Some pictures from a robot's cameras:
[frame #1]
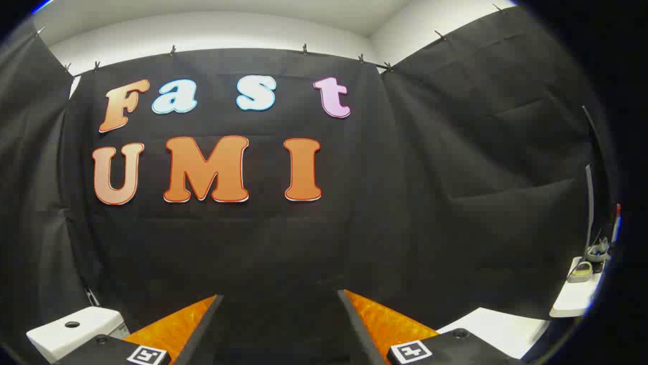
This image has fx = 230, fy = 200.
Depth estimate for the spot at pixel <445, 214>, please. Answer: Approx. 43.3in
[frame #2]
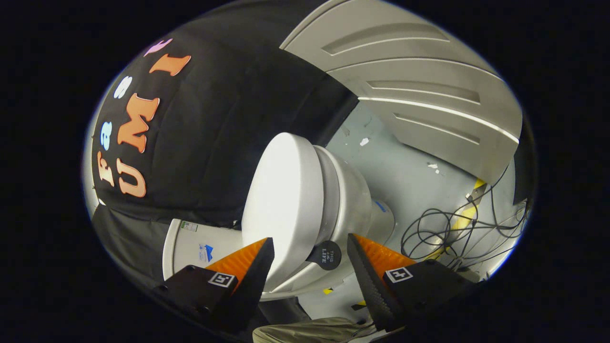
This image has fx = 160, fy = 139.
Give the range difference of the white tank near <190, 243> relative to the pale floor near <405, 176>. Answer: Approx. -7.4in
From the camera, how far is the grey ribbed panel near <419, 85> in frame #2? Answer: Approx. 6.7in
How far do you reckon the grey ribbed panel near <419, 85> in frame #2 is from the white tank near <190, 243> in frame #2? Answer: Approx. 31.0in
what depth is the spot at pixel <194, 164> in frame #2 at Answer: Approx. 32.2in
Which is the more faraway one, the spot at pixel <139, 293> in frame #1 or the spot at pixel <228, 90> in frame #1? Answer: The spot at pixel <228, 90> in frame #1
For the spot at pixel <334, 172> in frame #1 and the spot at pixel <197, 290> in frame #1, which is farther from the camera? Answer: The spot at pixel <334, 172> in frame #1
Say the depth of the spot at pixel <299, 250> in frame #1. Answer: Approx. 40.2in
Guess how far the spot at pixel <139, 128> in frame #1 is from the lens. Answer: Approx. 35.4in
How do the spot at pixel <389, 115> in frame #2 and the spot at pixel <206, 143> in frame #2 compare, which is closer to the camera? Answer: The spot at pixel <389, 115> in frame #2
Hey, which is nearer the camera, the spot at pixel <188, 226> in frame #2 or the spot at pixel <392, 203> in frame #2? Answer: The spot at pixel <188, 226> in frame #2
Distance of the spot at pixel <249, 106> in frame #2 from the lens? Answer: Approx. 29.5in
